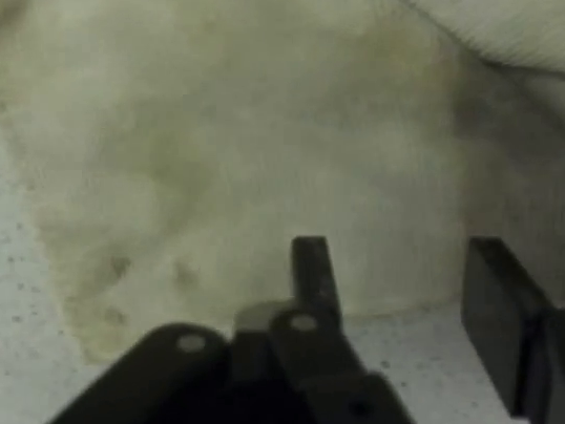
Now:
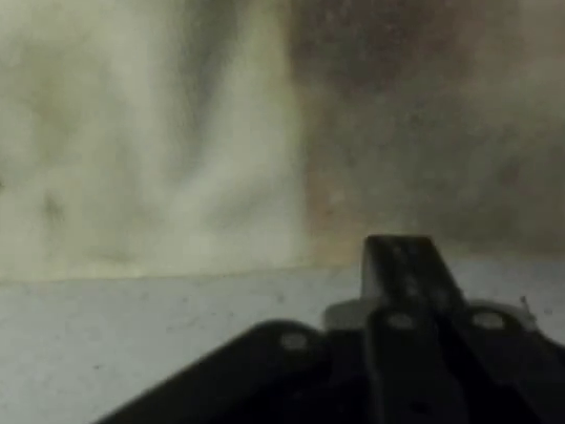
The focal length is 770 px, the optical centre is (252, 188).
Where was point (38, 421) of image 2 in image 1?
out of view
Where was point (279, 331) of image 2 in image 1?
on the gripper
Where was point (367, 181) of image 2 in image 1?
hidden
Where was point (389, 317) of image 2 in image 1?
on the gripper
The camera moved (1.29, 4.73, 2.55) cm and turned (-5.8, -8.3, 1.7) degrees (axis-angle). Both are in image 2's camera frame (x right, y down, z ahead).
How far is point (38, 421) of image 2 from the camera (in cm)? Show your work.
Same point in image 1: out of view, so can't triangulate
Depth by eye ~ 33.0 cm
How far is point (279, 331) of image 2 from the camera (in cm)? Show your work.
Same point in image 1: it moves with the camera, so can't triangulate
Depth by eye ~ 12.1 cm
